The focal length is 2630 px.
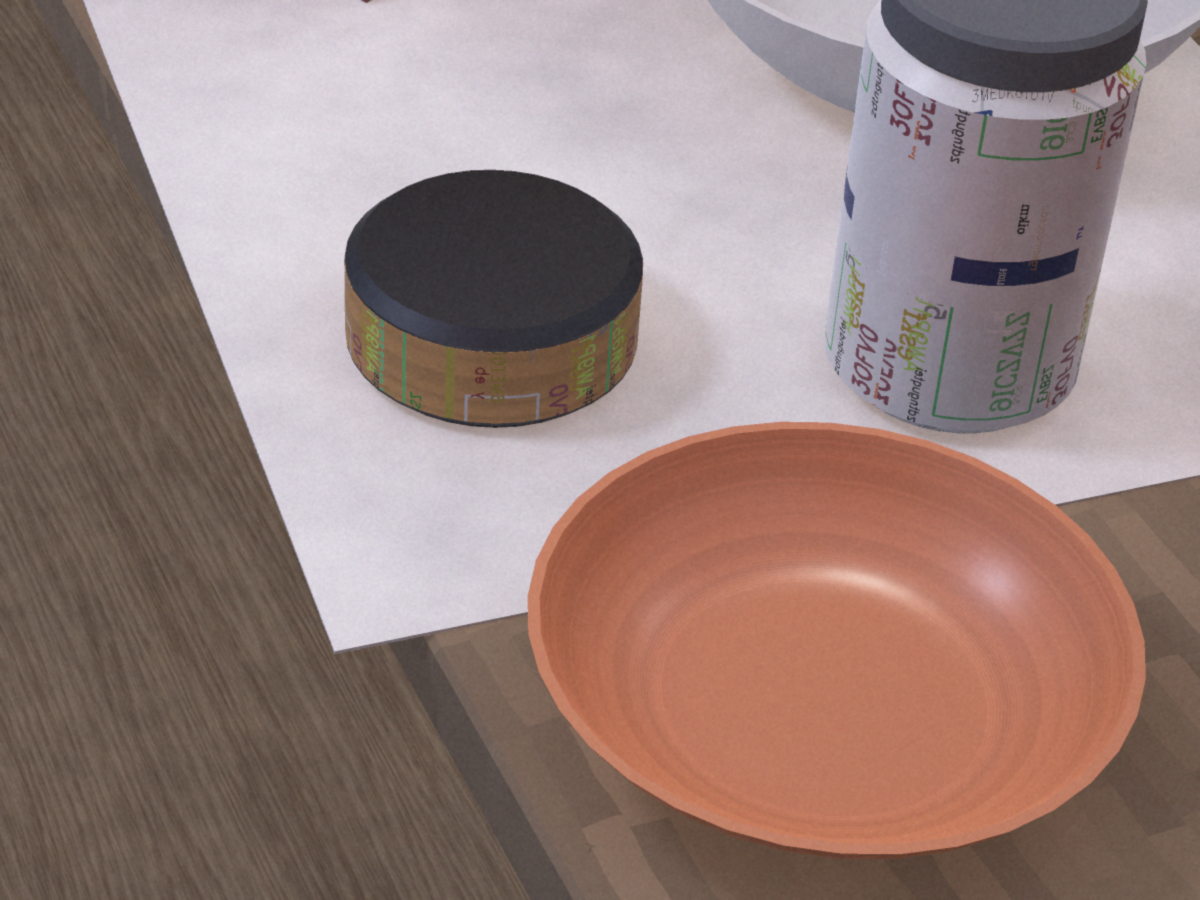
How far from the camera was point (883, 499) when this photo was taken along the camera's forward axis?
0.70m

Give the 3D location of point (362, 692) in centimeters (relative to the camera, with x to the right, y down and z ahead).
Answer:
(-14.7, 15.0, 162.3)

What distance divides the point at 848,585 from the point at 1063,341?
0.328 feet

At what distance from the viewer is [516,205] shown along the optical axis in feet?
2.50

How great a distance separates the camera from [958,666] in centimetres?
66.9

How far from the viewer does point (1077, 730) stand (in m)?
0.64

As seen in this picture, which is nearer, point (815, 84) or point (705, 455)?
point (705, 455)

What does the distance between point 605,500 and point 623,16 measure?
0.946 feet

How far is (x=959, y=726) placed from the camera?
65.3 cm

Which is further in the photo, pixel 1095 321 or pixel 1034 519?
pixel 1095 321

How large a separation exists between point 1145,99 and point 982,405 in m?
0.20

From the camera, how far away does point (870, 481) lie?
69.8cm

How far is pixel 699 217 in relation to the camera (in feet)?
2.70

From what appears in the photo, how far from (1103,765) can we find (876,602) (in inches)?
3.72

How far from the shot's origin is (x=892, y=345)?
729mm

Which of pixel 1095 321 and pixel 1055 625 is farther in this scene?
pixel 1095 321

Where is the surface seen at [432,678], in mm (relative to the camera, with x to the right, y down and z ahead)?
(-43, 59, 679)
